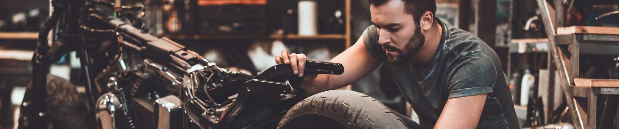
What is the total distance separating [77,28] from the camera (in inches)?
101

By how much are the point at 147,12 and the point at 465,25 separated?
6.55 feet

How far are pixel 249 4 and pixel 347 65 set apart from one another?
3007mm

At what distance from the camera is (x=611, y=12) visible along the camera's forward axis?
107 inches

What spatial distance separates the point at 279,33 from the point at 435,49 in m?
3.32

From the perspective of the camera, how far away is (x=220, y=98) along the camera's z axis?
78.3 inches

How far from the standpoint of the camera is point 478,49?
169 cm

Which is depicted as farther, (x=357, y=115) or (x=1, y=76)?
(x=1, y=76)

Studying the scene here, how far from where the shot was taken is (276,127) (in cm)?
176

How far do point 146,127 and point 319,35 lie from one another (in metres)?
2.97

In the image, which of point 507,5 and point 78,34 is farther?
point 507,5

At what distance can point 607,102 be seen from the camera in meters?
2.83

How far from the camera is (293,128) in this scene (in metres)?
1.58

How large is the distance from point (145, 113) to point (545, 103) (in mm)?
2245

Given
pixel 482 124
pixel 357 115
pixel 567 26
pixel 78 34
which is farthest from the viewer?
pixel 567 26

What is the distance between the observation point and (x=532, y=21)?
3.67 metres

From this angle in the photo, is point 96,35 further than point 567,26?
No

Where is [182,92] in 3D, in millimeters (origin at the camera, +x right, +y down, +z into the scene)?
(-322, 71, 2007)

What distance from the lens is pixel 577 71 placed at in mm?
2171

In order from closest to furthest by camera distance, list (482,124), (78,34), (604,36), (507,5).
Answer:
1. (482,124)
2. (604,36)
3. (78,34)
4. (507,5)

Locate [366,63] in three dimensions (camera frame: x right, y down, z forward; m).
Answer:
(0.14, 0.00, 1.97)

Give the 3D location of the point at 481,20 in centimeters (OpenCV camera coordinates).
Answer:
(78, -20, 358)

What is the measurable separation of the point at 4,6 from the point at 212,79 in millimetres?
3812
